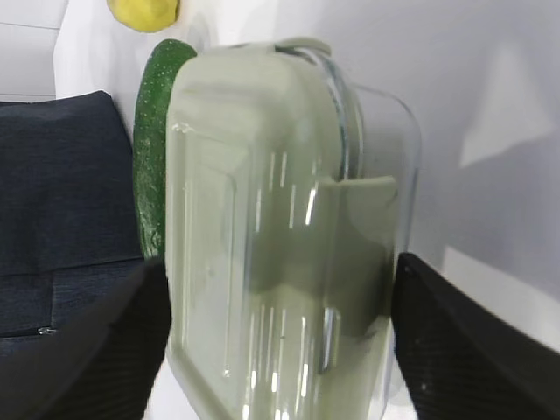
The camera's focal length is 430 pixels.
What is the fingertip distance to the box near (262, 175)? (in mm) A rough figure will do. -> 34 mm
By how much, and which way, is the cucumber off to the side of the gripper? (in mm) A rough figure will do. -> left 74 mm
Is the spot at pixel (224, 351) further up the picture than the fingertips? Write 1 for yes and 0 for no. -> 0
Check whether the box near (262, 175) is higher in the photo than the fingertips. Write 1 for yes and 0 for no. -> 1
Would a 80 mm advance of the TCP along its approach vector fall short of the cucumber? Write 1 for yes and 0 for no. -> 1
